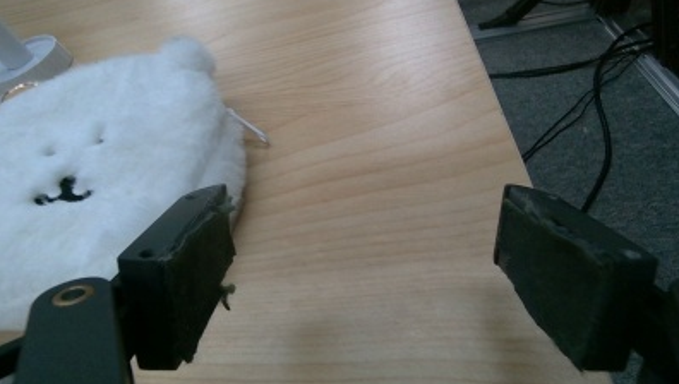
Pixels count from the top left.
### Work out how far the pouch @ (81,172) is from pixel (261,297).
roughly 8.9 centimetres

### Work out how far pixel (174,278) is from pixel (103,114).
roughly 13.2 centimetres

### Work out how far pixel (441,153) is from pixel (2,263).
roughly 16.6 centimetres

